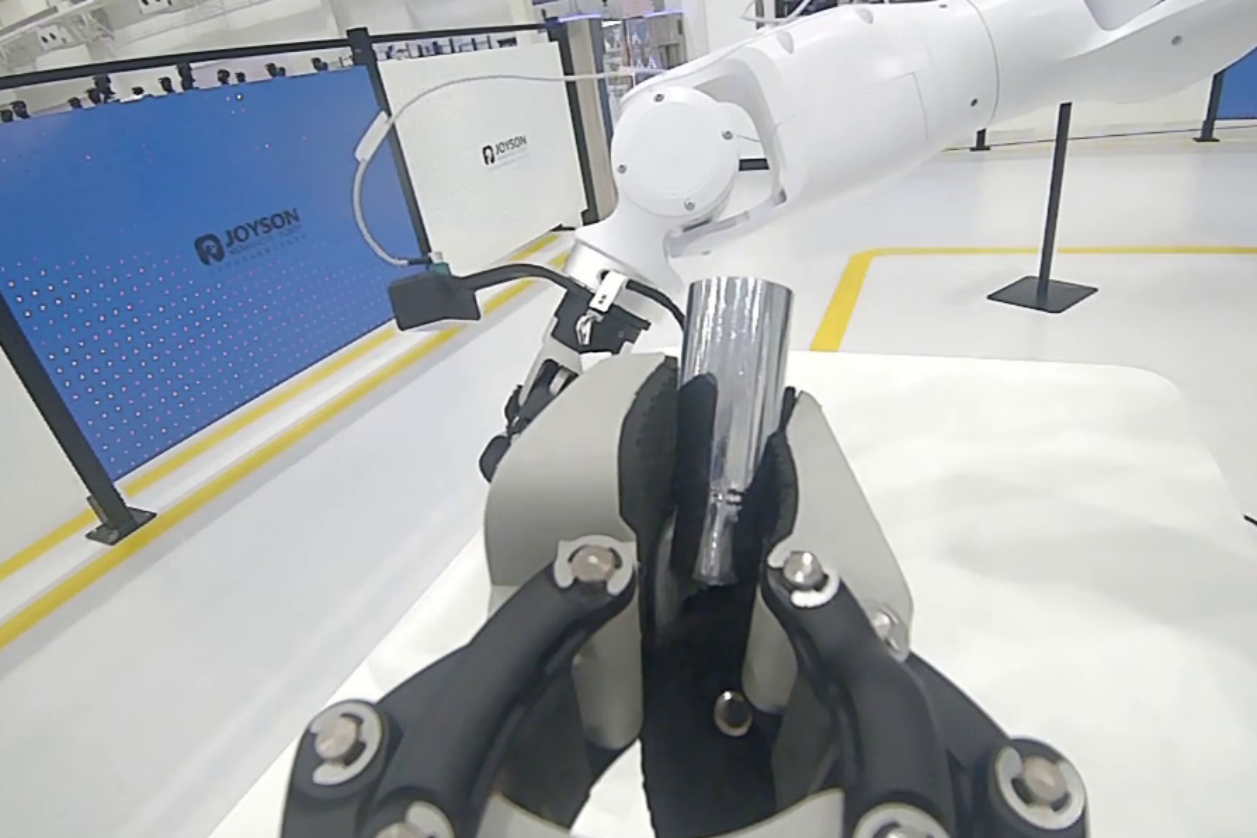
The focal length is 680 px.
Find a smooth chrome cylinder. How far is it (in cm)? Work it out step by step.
Pixel: (735, 338)
Edges: (679, 426), (771, 434)
Apparent size = sqrt((771 - 679)^2 + (434 - 426)^2) = 92 px
Actual size: about 1.6 cm
Distance from the camera = focal length * actual size / apparent size = 680 * 1.6 / 92 = 11.8 cm
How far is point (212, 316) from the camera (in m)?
2.087
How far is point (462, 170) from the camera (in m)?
3.071
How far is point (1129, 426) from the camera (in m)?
0.602
